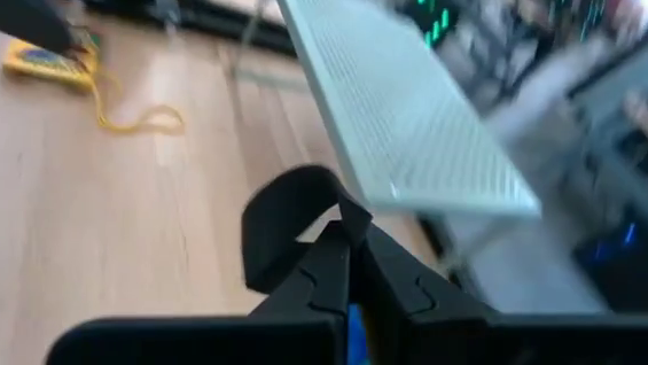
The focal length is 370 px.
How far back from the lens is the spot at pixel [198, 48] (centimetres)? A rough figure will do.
51

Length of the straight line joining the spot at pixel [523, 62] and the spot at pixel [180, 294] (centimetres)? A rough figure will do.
362

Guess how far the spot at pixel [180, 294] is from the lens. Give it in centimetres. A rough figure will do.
30

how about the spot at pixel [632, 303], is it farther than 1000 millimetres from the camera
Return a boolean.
True

